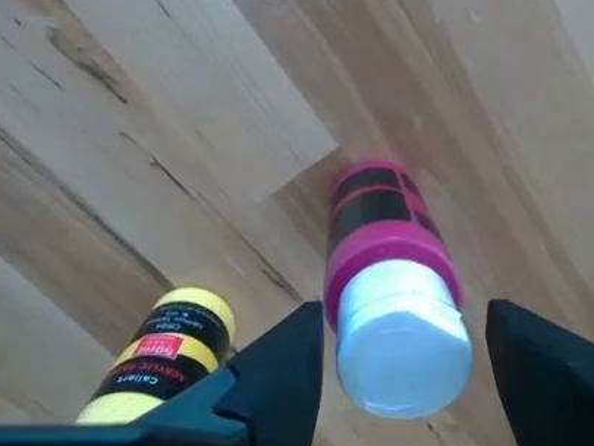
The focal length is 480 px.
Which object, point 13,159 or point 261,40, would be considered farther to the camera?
point 13,159

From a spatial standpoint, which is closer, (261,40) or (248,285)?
(261,40)

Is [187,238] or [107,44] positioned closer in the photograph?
[107,44]

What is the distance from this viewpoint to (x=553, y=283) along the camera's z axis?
0.188m

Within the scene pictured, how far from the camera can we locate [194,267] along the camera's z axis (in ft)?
0.649

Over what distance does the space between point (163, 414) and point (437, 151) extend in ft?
0.462

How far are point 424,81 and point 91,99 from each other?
116mm

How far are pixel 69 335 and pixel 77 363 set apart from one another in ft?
0.046

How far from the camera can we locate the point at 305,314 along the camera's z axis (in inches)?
3.73

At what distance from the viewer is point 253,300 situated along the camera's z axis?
0.201m

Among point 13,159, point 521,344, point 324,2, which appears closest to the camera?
point 521,344

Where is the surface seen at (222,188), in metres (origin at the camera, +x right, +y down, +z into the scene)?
(-0.027, -0.013, 0.185)

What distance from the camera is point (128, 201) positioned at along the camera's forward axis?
190 mm

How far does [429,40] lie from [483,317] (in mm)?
115

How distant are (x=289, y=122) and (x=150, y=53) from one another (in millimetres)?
51

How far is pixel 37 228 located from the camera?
197 mm

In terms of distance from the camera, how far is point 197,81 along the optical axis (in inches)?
6.76

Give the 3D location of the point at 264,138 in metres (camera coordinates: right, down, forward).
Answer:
(-0.011, -0.030, 0.177)

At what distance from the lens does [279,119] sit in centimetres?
17.4

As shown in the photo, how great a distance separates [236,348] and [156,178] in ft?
0.258

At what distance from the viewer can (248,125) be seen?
0.575 feet

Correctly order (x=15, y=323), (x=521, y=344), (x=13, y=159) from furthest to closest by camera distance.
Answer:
(x=15, y=323), (x=13, y=159), (x=521, y=344)

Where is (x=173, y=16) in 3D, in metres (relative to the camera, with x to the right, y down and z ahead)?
(-0.039, -0.068, 0.165)
